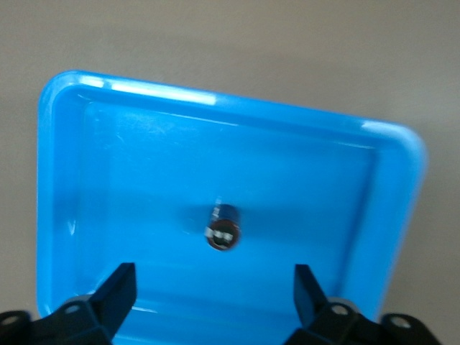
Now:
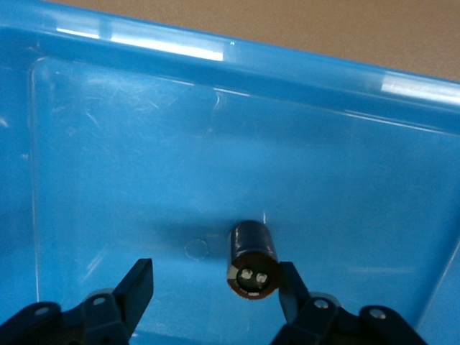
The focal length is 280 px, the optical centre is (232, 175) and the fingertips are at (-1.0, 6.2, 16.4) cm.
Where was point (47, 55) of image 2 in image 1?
[94, 100]
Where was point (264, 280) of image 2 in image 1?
[230, 238]
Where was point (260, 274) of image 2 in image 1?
[228, 234]
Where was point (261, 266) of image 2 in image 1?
[228, 229]
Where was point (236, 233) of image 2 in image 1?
[213, 209]
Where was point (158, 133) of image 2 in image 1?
[163, 147]
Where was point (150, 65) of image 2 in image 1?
[157, 105]
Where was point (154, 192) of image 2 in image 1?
[160, 185]
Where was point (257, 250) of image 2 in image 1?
[225, 218]
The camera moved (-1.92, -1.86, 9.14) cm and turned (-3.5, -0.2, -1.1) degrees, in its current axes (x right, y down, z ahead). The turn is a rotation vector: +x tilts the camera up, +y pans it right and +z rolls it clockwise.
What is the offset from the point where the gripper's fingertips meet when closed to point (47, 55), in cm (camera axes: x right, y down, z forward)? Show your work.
In image 1: (94, 100)
Lens distortion: small
Without the rotation = (94, 100) rotated by (3.5, 0.2, 1.1) degrees = (94, 79)
Shift in x = 94 - 47 = 47 px
Pixels from centre = 94 - 232 = -138 px
Depth = (focal length × move right - pixels from centre × move ahead) / shift = (280 × (-1.92) - (-138) × 9.14) / 47 = (-537.6 - (-1261.32)) / 47 = 723.72 / 47 = 15.4 cm
Right of the camera ≈ -10.3 cm
Down from the camera ≈ -6.7 cm
Offset = (right, down, depth) - fingertips = (-10.3, -6.7, 15.4) - (-1.0, 6.2, 16.4) = (-9.3, -12.9, -1.0) cm
Would closing now pinch that exact spot? no
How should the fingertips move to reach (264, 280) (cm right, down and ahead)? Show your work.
In image 1: (230, 238)
Lens distortion: small
Without the rotation = (230, 238) rotated by (3.5, 0.2, 1.1) degrees = (230, 220)
Shift in y = 220 - 280 = -60 px
Pixels from centre = 220 - 175 = 45 px
Depth = (focal length × move down - pixels from centre × move ahead) / shift = (280 × (-1.86) - 45 × 9.14) / (-60) = (-520.8 - 411.3) / (-60) = -932.1 / (-60) = 15.5 cm
Right of the camera = (x - centre x) × depth / focal length = (264 - 232) × 15.5 / 280 = 1.8 cm
Down from the camera = (y - centre y) × depth / focal length = (280 - 175) × 15.5 / 280 = 5.8 cm
Offset = (right, down, depth) - fingertips = (1.8, 5.8, 15.5) - (-1.0, 6.2, 16.4) = (2.8, -0.4, -0.9) cm
Would closing now pinch that exact spot? maybe
